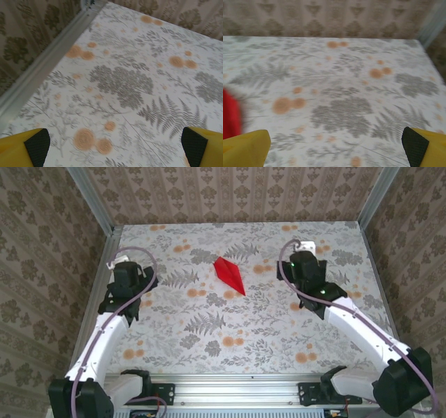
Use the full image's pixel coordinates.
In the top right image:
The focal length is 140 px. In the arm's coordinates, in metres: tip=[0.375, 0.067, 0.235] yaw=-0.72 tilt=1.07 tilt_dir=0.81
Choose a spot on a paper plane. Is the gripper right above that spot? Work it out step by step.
Paper plane: at (230, 116)
Spot straight below the gripper: (329, 165)
Offset right in the image: about -0.220 m
Offset up in the image: about 0.093 m
Image right, in the arm's axes = (cos(yaw), sin(yaw)) = (cos(-0.72), sin(-0.72)) = (0.752, -0.659)
Image up, in the arm's axes = (-sin(yaw), cos(yaw)) = (0.659, 0.752)
Move = offset right * image right + offset up * image up = -0.220 * (0.752, -0.659) + 0.093 * (0.659, 0.752) = (-0.104, 0.215) m
Goal = tip + move = (0.375, 0.067) + (-0.104, 0.215) = (0.271, 0.282) m
Length of the move = sqrt((-0.104)^2 + 0.215^2) = 0.239 m
Lined up (within 0.02 m)? 0.239 >= 0.02, so no
